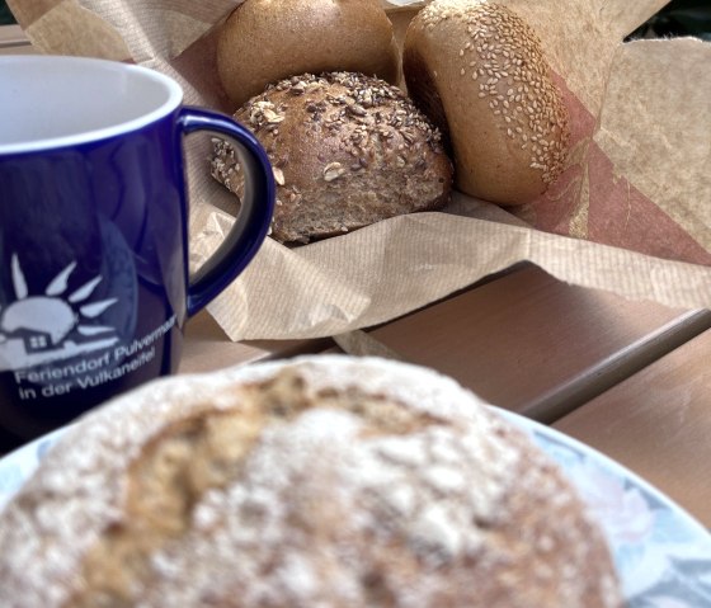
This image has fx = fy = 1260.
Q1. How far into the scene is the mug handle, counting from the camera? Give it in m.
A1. 0.399

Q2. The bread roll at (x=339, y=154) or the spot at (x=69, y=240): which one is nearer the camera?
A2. spot at (x=69, y=240)

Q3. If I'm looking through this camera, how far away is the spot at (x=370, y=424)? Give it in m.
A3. 0.290

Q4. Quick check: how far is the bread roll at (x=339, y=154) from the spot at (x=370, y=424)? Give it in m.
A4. 0.206

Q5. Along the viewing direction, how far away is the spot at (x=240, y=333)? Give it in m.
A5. 0.419

